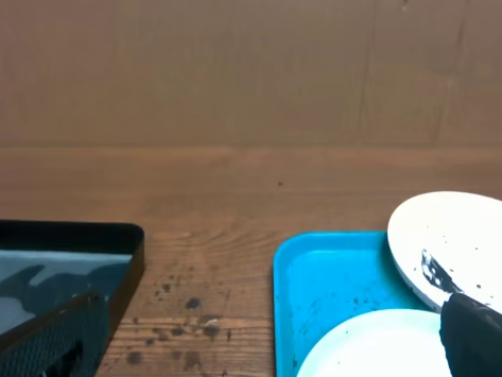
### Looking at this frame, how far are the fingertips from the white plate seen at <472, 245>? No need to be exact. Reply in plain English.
Distance from the fingertips to the white plate seen at <472, 245>: 34 centimeters.

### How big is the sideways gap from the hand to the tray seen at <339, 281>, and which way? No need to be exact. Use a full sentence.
The horizontal offset in the image from the tool tip to the tray seen at <339, 281> is 6 centimeters to the right.

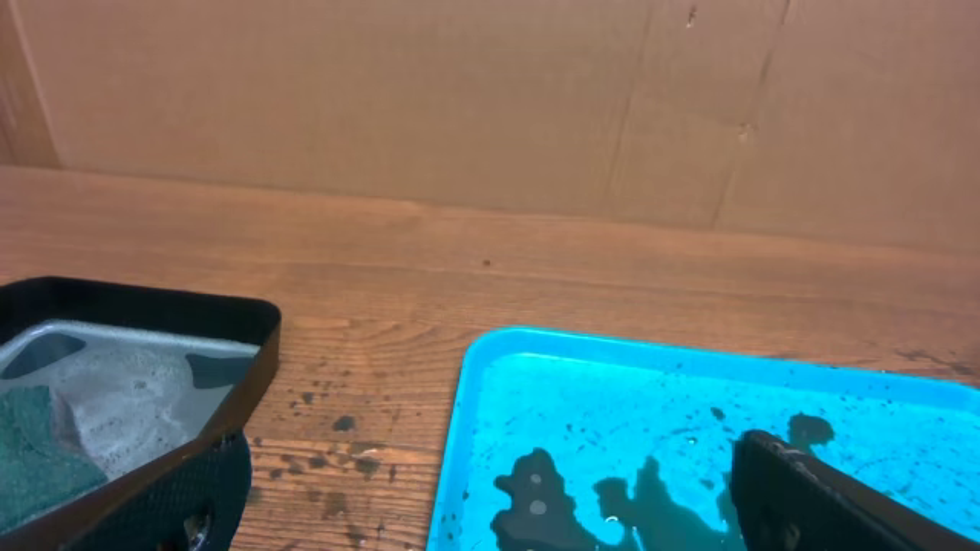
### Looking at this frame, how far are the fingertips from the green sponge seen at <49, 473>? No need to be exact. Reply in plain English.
Distance from the fingertips to the green sponge seen at <49, 473>: 25 centimeters.

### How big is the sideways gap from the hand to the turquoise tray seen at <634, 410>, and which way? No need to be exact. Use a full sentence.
The horizontal offset in the image from the tool tip to the turquoise tray seen at <634, 410> is 10 centimeters to the right.

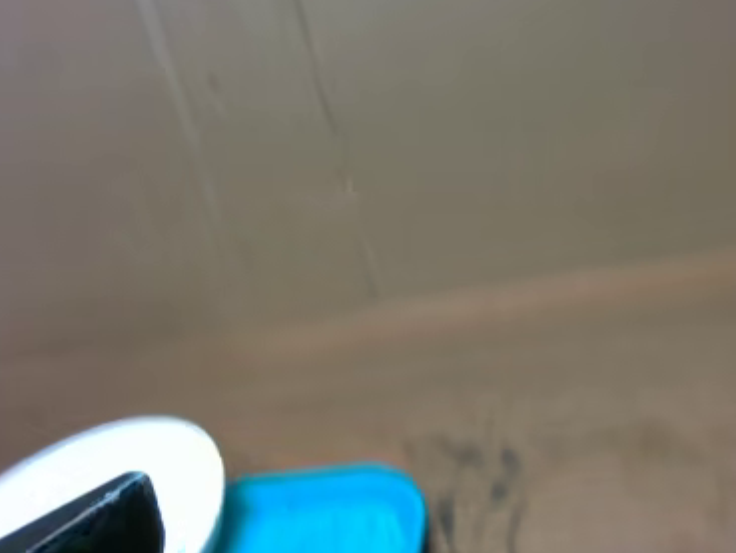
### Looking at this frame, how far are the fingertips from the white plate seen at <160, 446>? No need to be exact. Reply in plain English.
Distance from the fingertips to the white plate seen at <160, 446>: 40 centimeters.

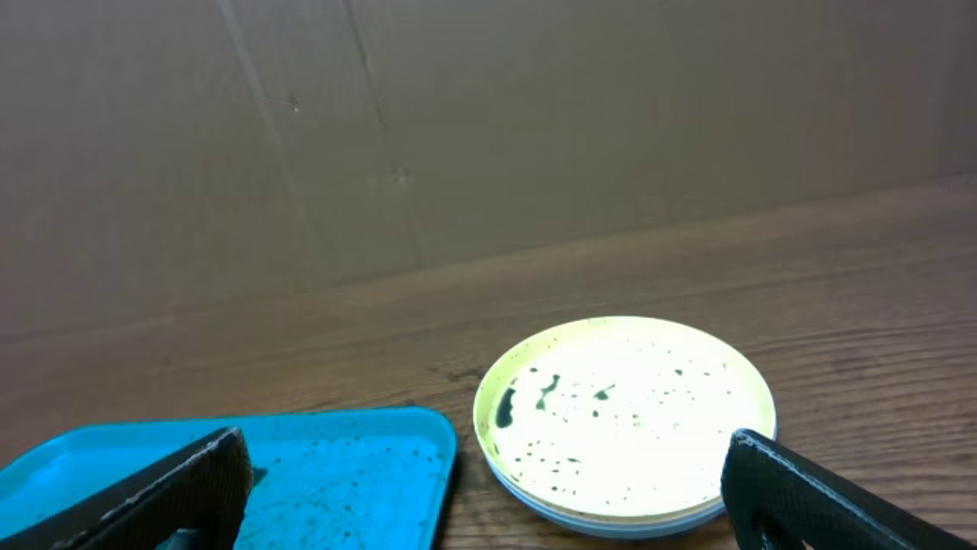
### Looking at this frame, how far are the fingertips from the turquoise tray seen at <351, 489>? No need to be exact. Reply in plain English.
Distance from the fingertips to the turquoise tray seen at <351, 489>: 28 centimeters.

